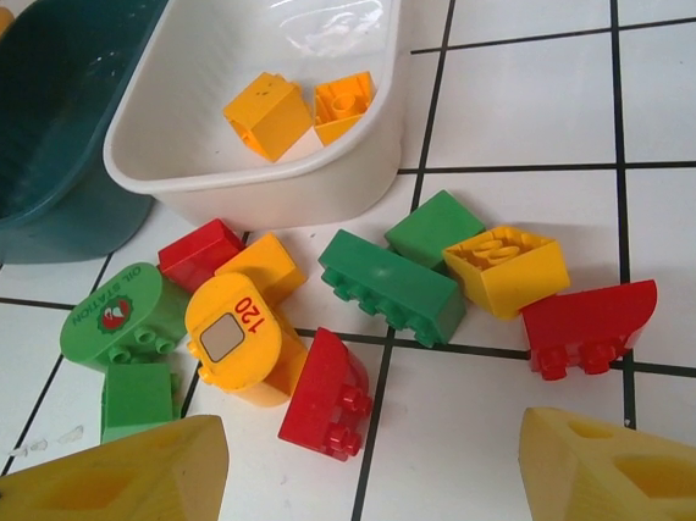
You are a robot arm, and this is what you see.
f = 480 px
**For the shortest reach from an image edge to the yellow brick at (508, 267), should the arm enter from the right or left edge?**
Right.

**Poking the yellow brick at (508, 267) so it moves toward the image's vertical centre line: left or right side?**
Right.

